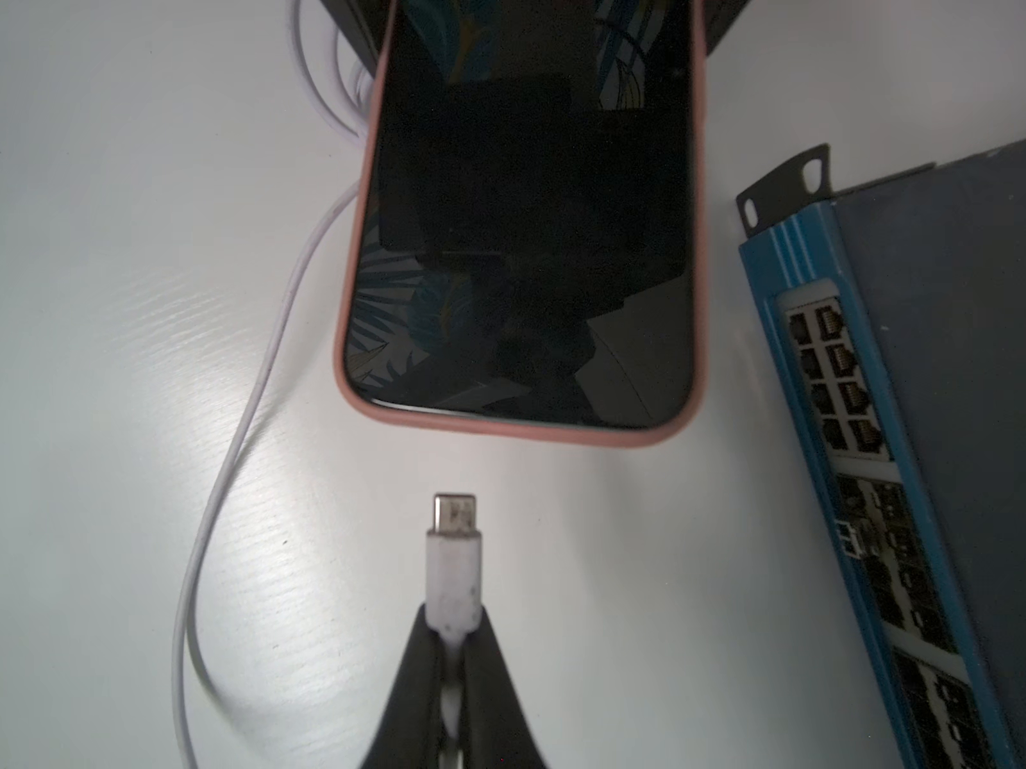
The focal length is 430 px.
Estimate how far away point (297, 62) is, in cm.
20.4
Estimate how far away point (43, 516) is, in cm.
19.0
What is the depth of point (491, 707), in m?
0.066
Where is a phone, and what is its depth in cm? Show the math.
Pixel: (521, 308)
Opposite edges: (355, 219), (703, 223)
Size in the image = √((703 - 355)² + (223 - 219)²) = 348 px
Real size ≈ 6.9 cm
Depth = focal length × real size / size in the image = 430 × 6.9 / 348 = 8.5 cm
